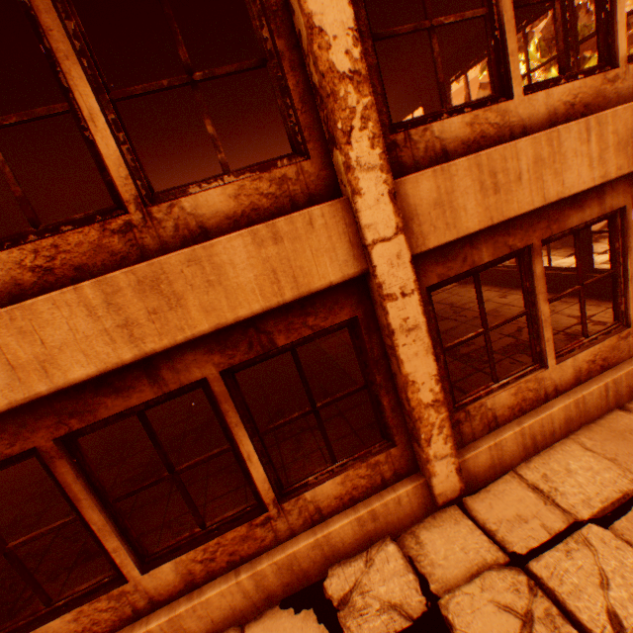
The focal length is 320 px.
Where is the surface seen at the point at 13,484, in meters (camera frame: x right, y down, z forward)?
(-6.14, 3.40, 6.41)

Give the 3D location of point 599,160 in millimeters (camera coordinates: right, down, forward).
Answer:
(2967, -1631, 3314)

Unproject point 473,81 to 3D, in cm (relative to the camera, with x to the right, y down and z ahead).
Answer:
(2405, -3604, 4856)

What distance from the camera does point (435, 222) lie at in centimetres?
294

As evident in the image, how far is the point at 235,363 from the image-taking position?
2.82 meters

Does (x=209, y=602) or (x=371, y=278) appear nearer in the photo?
(x=371, y=278)

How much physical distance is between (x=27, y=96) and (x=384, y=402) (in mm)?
6009

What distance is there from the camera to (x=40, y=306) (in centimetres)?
224

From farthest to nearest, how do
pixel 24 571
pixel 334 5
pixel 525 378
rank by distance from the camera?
pixel 525 378, pixel 24 571, pixel 334 5

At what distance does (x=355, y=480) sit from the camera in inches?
135

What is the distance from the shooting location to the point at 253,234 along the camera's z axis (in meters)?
2.54

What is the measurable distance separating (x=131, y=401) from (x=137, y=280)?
104 cm

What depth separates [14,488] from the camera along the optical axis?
6.25 meters

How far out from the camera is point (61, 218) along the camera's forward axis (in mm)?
6629

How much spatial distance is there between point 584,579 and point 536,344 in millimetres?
2241

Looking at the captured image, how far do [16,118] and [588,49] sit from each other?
39.4 metres

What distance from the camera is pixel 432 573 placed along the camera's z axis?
2.97 metres

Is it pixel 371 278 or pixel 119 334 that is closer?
pixel 119 334

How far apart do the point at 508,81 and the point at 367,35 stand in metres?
1.47

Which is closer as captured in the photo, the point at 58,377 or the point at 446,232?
the point at 58,377

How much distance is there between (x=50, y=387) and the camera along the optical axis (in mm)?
2355

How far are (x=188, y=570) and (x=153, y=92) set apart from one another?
4206 millimetres

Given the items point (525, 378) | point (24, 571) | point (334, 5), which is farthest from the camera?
point (525, 378)
